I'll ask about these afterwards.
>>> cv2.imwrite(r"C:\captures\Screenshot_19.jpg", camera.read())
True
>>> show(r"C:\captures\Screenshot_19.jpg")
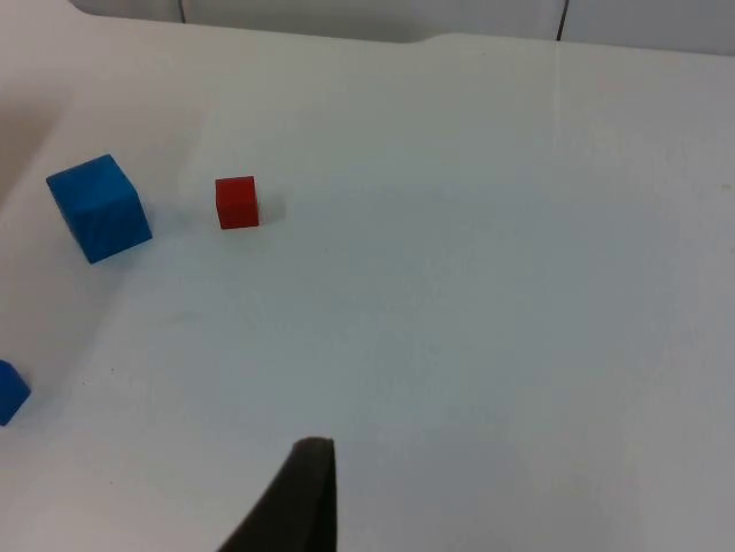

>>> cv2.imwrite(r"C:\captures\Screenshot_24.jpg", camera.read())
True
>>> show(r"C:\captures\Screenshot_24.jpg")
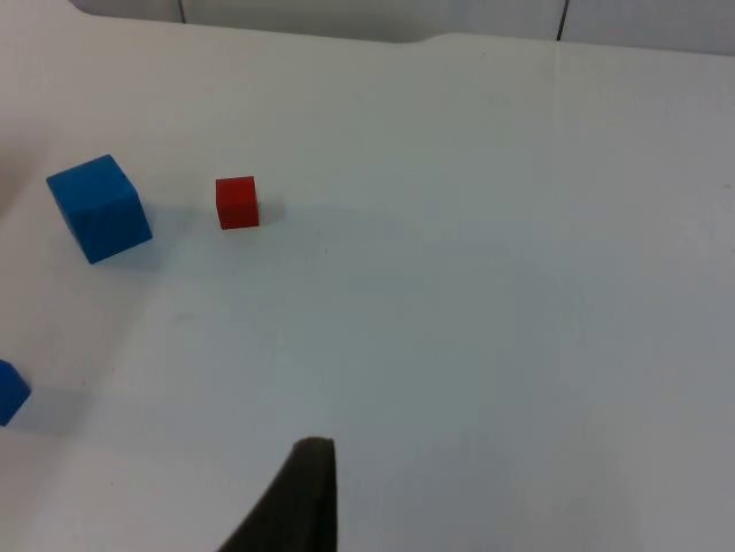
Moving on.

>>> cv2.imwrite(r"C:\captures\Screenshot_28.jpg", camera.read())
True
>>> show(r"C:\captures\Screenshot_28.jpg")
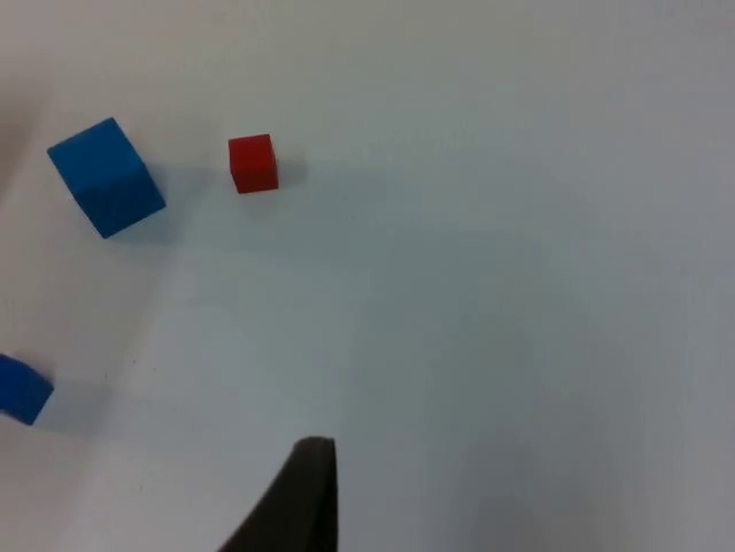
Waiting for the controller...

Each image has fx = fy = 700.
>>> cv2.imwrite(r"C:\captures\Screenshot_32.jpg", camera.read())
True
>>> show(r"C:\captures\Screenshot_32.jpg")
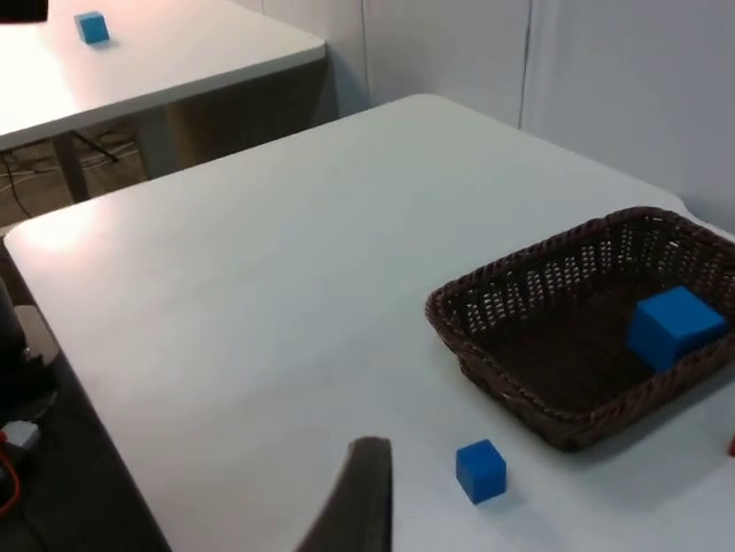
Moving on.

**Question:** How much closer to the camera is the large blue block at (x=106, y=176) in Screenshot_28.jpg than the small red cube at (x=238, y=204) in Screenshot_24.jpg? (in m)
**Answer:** 0.075

